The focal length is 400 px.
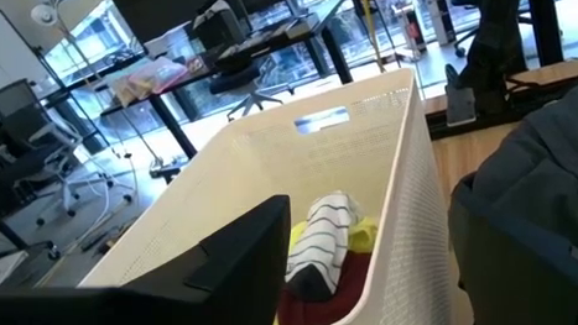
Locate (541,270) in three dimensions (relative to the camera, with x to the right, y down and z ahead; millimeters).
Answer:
(42, 18, 63)

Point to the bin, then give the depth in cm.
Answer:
(343, 178), 59.6 cm

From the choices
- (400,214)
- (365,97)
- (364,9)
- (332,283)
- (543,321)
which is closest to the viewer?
(543,321)

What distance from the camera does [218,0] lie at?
11.240 ft

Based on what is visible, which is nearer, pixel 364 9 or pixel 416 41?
pixel 364 9

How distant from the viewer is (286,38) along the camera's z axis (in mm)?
2093

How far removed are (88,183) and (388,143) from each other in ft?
13.121

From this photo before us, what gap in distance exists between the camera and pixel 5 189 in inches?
154.48

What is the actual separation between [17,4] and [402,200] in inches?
185.53

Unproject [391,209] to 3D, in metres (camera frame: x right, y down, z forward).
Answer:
(0.074, 0.033, 0.281)

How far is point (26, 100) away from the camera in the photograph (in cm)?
381.3

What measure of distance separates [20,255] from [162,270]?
11.674 ft

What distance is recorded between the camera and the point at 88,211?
3681 mm

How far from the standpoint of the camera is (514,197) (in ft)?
0.783

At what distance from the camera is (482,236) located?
0.272ft

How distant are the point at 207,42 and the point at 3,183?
2.386m

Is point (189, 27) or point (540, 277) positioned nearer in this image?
point (540, 277)

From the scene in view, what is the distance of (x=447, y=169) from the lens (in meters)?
0.642
